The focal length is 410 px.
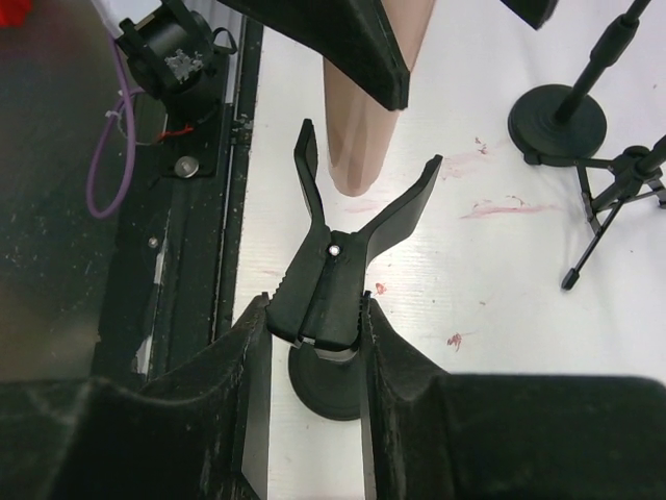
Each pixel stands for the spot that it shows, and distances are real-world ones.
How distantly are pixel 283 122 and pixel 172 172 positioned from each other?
15.1 centimetres

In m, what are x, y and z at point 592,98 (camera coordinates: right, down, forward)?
(0.319, -0.191, 0.501)

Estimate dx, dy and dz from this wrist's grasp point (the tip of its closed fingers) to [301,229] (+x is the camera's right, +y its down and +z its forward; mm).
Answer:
(-33, -45, 318)

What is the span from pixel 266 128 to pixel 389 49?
451 millimetres

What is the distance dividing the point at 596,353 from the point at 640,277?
0.10 metres

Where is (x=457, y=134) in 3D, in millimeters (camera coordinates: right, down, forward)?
(148, -143, 496)

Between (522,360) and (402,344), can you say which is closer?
(402,344)

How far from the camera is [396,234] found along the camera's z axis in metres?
0.16

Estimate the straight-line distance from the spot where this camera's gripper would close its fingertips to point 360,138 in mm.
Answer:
73

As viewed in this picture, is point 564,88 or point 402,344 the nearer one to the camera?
point 402,344

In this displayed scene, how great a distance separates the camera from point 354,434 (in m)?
0.39

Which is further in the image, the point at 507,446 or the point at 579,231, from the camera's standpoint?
the point at 579,231

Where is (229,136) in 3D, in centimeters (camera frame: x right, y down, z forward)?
(-13.6, -14.7, 52.2)

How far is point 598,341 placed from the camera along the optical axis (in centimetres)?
40.5

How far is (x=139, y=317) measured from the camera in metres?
0.44

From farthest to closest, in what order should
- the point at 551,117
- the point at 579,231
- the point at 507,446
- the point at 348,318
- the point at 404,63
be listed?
the point at 551,117
the point at 579,231
the point at 348,318
the point at 404,63
the point at 507,446

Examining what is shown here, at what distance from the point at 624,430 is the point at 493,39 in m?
0.62

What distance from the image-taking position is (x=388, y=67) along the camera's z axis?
93 millimetres

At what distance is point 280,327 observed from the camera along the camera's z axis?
4.90 inches

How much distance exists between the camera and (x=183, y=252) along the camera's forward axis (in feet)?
1.53

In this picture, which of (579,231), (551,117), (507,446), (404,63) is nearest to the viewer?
(507,446)

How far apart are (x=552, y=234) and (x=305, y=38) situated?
0.42 meters

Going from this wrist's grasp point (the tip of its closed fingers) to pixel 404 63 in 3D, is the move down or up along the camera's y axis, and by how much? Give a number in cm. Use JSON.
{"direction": "up", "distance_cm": 6.3}

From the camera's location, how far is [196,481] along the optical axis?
2.60 inches

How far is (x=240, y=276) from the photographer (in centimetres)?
45.3

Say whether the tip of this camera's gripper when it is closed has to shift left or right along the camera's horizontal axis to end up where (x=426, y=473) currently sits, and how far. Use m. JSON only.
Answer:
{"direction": "right", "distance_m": 0.018}

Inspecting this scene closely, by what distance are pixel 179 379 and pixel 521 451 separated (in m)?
0.06
